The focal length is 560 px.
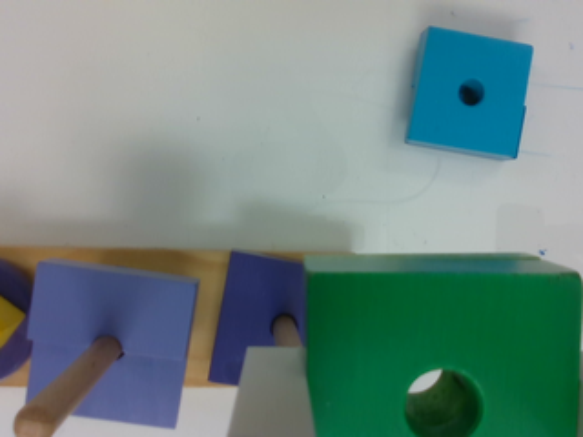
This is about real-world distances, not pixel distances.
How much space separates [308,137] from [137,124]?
0.111 meters

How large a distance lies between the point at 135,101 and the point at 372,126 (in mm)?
155

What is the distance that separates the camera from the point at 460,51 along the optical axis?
0.349 metres

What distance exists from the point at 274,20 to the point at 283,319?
19.2 cm

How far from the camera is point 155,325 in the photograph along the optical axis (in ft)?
0.914

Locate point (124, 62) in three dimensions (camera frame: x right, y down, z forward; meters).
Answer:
(-0.108, -0.099, 0.361)

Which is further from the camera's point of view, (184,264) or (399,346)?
(184,264)

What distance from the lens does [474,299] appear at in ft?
0.349

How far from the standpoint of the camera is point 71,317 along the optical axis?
27.4 centimetres

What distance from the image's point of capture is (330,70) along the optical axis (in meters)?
0.369

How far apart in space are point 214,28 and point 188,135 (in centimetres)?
7.1

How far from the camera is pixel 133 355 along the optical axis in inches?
11.10

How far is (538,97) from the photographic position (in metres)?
0.379

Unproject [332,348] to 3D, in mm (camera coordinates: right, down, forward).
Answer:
(8, 25, 108)

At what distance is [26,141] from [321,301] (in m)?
0.312

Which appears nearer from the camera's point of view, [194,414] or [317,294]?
[317,294]

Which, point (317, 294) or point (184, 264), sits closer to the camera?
point (317, 294)

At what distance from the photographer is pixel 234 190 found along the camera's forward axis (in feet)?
1.204

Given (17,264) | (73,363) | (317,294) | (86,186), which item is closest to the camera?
(317,294)

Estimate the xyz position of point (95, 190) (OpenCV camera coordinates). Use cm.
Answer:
(-12.7, -1.7, 36.1)

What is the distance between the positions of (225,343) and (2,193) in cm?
17.1

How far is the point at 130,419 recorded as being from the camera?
288 millimetres

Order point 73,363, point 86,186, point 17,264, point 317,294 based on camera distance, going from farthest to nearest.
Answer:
point 86,186, point 17,264, point 73,363, point 317,294
